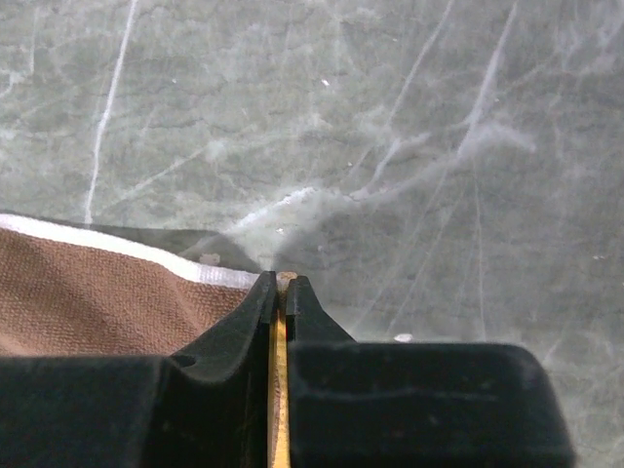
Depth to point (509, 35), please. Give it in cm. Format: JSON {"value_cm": 12.7}
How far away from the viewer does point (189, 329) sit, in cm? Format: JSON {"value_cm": 16.0}
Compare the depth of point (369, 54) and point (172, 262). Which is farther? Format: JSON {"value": "point (172, 262)"}
